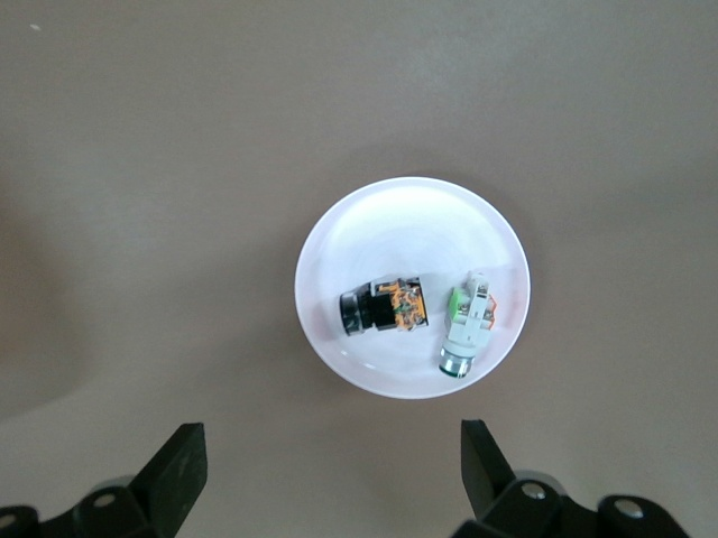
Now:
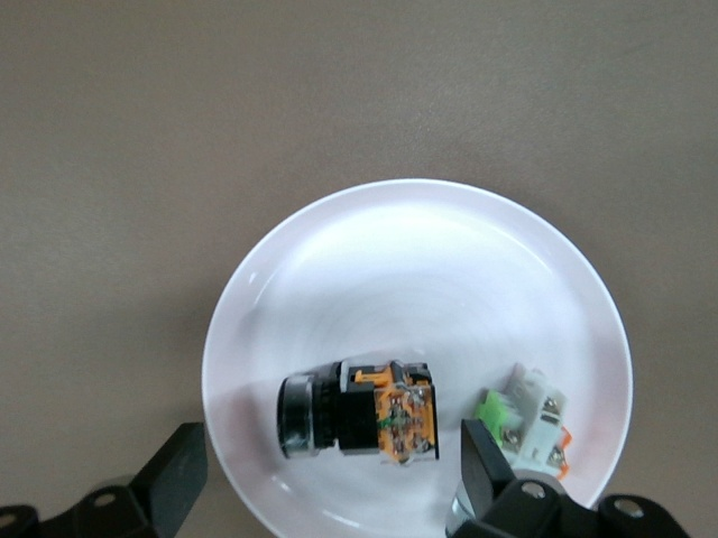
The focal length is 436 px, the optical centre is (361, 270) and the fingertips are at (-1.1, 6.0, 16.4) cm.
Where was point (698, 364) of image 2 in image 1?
[571, 258]
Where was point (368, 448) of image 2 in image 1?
[390, 325]
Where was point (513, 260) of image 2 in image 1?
[460, 213]
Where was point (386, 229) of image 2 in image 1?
[387, 205]
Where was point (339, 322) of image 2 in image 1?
[366, 259]
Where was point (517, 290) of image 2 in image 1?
[464, 229]
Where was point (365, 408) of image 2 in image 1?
[386, 303]
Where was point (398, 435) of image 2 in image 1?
[406, 315]
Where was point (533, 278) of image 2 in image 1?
[473, 222]
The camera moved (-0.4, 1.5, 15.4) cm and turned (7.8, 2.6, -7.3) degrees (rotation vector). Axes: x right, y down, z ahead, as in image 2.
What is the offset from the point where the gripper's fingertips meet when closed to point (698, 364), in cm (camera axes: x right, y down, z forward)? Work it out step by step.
Match in image 1: (571, 258)
Lens distortion: small
Corrected for the turn = (571, 258) rotated by (-7.8, -2.6, 7.3) degrees = (545, 342)
Disparity in x = 545 - 698 = -153 px
Pixels from centre = 545 - 361 = 184 px
Depth = (focal length · move right - pixels from centre · move ahead) / disparity = (436 · (-0.4) - 184 · 15.4) / (-153) = (-174.4 - 2833.6) / (-153) = -3008 / (-153) = 19.7 cm
Right of the camera ≈ 15.5 cm
Down from the camera ≈ 4.3 cm
From the fingertips = (right, down, depth) - fingertips = (15.5, 4.3, 19.7) - (-1.1, 6.0, 16.4) = (16.6, -1.7, 3.3) cm
Between the fingers? no
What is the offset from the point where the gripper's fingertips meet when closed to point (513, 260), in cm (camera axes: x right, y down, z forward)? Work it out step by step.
Match in image 1: (460, 213)
Lens distortion: small
Corrected for the turn = (460, 213) rotated by (-7.8, -2.6, 7.3) degrees = (441, 284)
Disparity in x = 441 - 513 = -72 px
Pixels from centre = 441 - 361 = 80 px
Depth = (focal length · move right - pixels from centre · move ahead) / disparity = (436 · (-0.4) - 80 · 15.4) / (-72) = (-174.4 - 1232) / (-72) = -1406.4 / (-72) = 19.5 cm
Right of the camera = (x - centre x) · depth / focal length = (513 - 361) · 19.5 / 436 = 6.8 cm
Down from the camera = (y - centre y) · depth / focal length = (260 - 270) · 19.5 / 436 = -0.4 cm
From the fingertips = (right, down, depth) - fingertips = (6.8, -0.4, 19.5) - (-1.1, 6.0, 16.4) = (7.9, -6.4, 3.1) cm
Between the fingers? no
